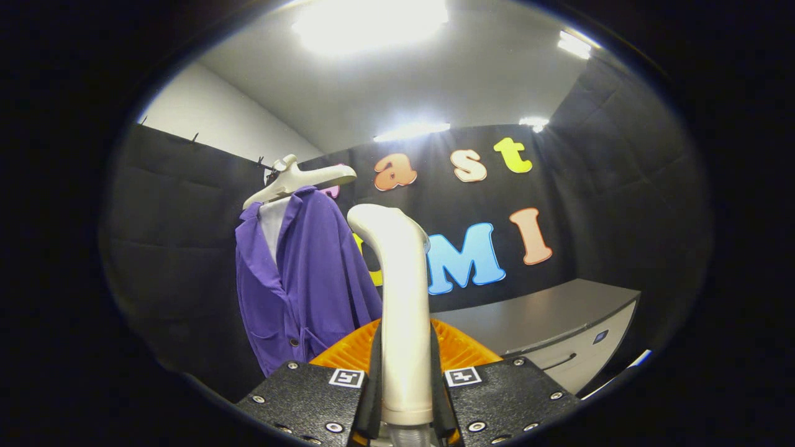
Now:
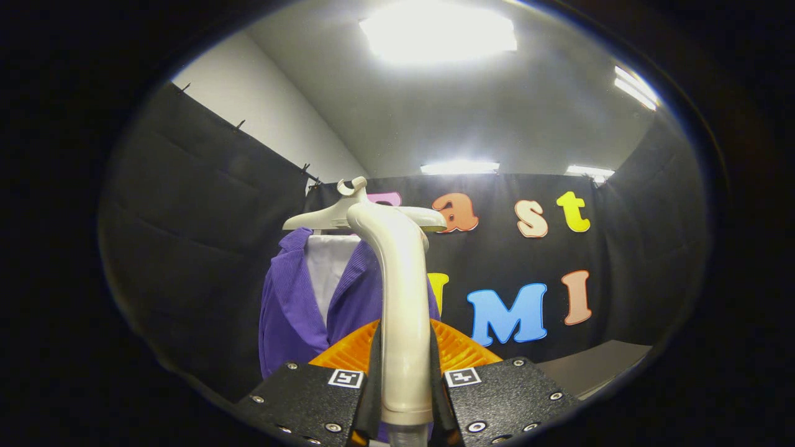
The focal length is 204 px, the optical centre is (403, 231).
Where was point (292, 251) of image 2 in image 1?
[248, 219]
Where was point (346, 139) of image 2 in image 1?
[295, 125]
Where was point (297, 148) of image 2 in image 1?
[249, 144]
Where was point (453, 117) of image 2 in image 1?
[393, 87]
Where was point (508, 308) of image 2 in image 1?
[459, 250]
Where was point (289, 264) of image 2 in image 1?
[247, 228]
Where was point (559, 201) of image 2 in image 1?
[496, 147]
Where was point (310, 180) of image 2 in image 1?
[267, 170]
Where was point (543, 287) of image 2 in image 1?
[489, 226]
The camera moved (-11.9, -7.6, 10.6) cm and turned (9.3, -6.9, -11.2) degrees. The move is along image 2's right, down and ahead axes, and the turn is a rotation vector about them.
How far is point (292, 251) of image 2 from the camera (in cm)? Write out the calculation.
Same point in image 1: (248, 219)
Lens distortion: too large to triangulate
Depth by eye ~ 34.9 cm
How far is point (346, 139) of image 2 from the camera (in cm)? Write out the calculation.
Same point in image 1: (295, 125)
Lens distortion: too large to triangulate
Depth by eye ~ 261.6 cm
